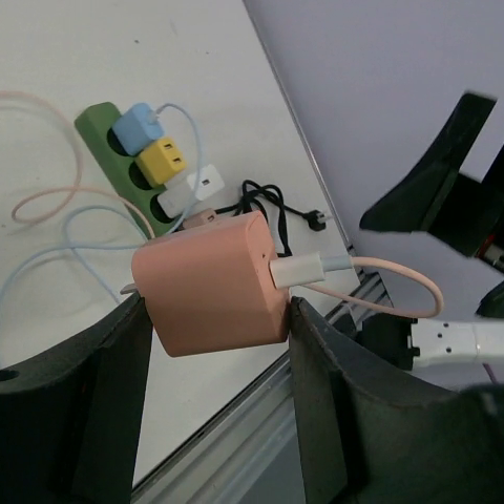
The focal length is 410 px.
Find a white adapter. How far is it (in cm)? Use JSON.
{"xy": [174, 198], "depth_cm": 46.1}
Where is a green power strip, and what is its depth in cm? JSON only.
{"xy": [98, 118], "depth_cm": 45.4}
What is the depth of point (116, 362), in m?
0.106
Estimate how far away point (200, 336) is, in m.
0.138
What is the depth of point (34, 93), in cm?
44.0
